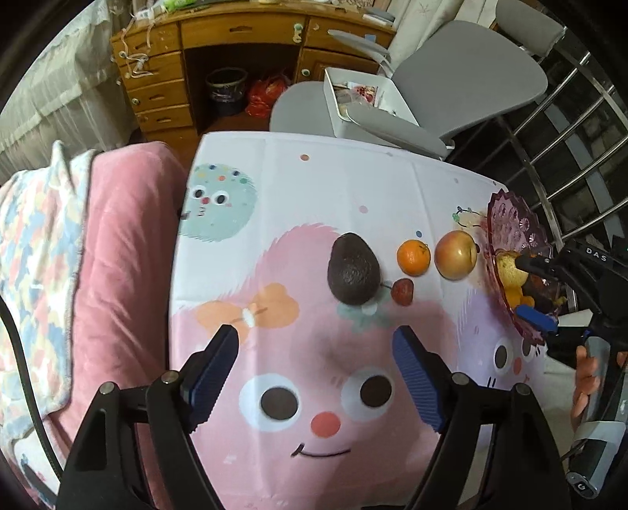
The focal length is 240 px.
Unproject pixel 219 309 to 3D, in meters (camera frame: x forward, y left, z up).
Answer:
(0.249, 0.101, -0.048)

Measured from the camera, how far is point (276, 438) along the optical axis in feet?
0.709

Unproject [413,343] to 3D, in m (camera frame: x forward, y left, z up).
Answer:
(0.097, -0.045, -0.035)

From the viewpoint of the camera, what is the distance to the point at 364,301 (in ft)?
0.800

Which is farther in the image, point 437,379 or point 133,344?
point 133,344

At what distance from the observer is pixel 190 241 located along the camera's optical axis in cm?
26.4

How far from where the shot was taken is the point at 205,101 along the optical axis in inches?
40.42

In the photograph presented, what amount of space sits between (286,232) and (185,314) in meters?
0.153

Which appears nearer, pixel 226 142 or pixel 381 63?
pixel 226 142

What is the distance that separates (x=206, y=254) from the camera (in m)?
0.264

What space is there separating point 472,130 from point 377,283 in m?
0.827

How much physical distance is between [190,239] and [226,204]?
6.3 cm

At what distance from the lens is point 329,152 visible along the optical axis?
1.119 ft

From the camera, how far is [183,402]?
64 mm

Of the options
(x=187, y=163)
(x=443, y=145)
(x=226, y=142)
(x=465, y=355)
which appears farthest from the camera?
(x=187, y=163)

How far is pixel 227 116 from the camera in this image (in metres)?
1.158

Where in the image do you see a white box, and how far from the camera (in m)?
[393, 98], 0.655 m

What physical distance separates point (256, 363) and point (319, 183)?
0.799ft
